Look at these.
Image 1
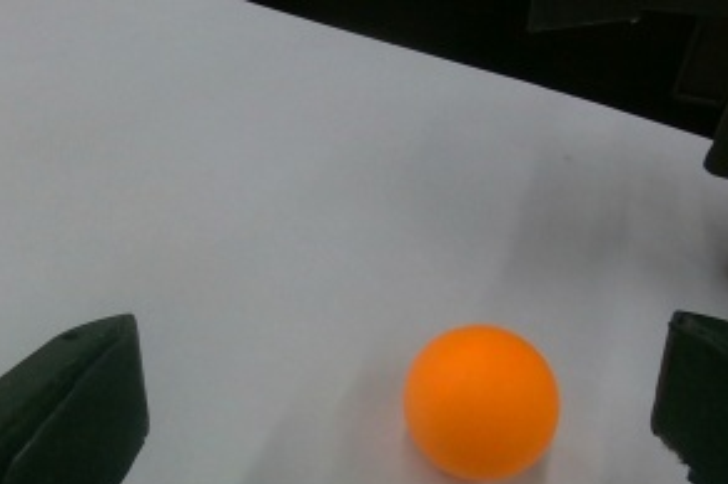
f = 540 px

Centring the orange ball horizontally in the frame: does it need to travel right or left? Left.
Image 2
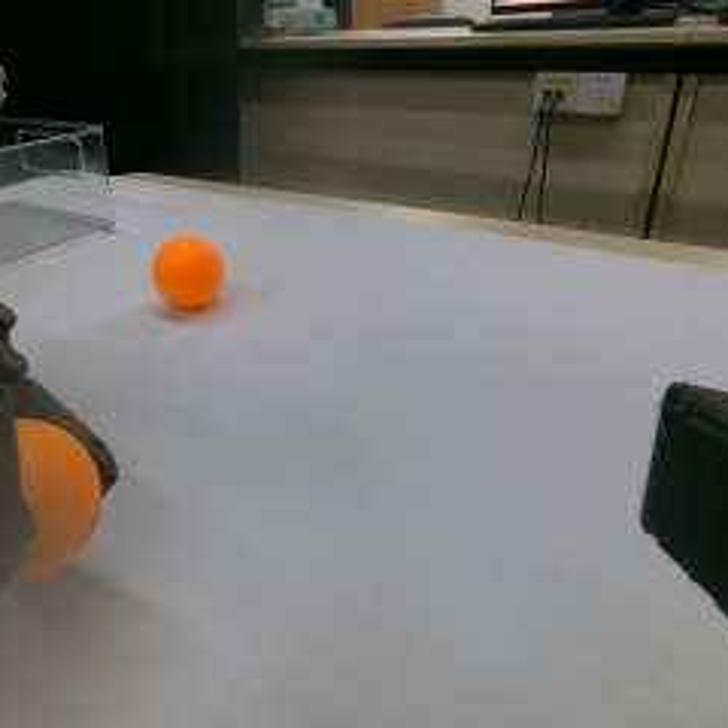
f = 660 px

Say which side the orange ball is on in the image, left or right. Left.
